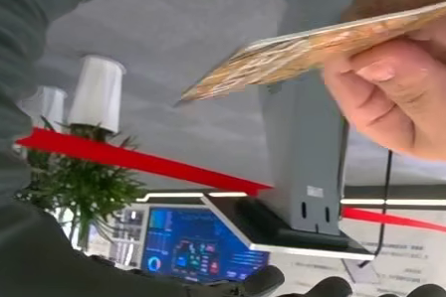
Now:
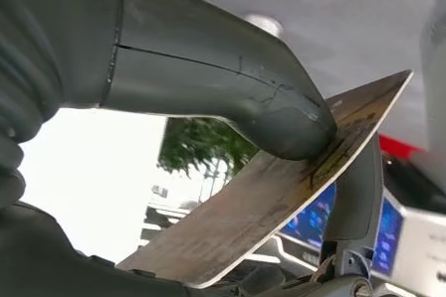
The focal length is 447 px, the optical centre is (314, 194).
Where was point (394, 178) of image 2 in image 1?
[244, 216]
